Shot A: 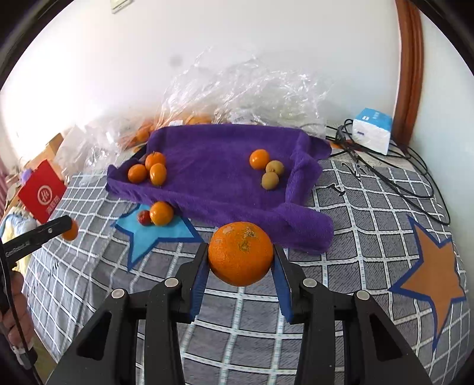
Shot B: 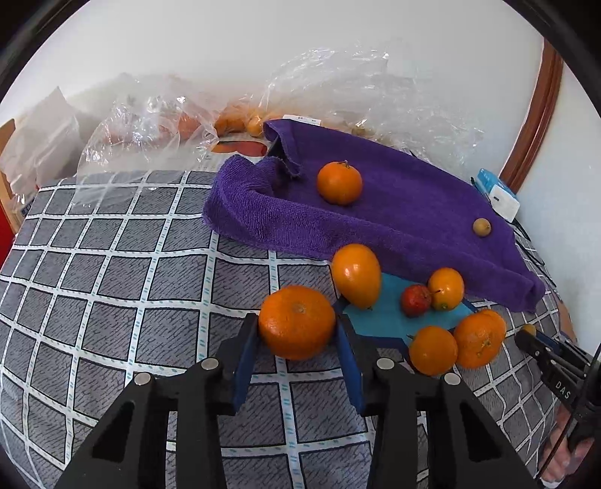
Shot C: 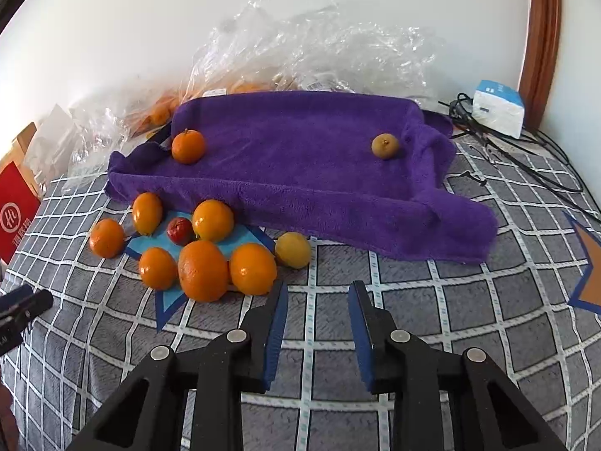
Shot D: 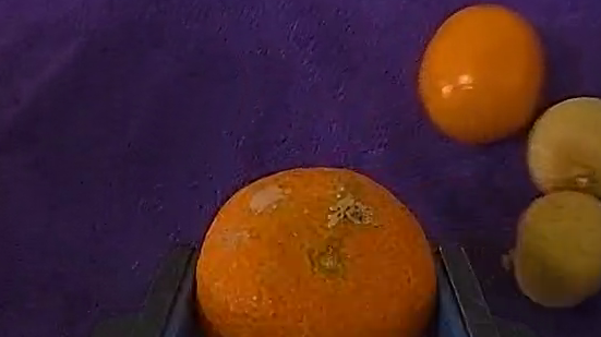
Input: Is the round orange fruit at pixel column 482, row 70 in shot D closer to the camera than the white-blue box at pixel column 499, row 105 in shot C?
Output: yes
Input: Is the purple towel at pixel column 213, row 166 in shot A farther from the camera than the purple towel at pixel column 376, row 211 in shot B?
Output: yes
